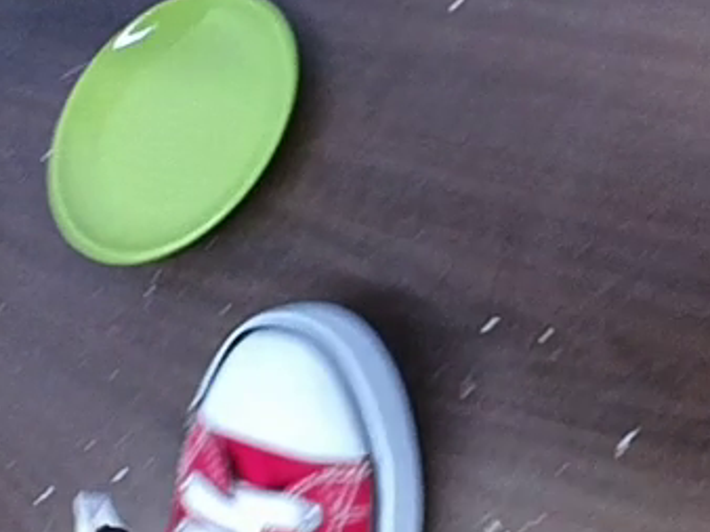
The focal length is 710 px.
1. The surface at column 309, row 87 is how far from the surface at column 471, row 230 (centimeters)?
11.1 cm
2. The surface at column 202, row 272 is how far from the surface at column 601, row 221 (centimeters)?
17.6 cm
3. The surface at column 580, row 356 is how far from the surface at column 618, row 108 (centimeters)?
10.1 cm
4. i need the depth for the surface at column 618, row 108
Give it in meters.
0.266 m
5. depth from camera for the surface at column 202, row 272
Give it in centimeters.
32.2 cm
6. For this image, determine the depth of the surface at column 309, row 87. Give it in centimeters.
32.9 cm
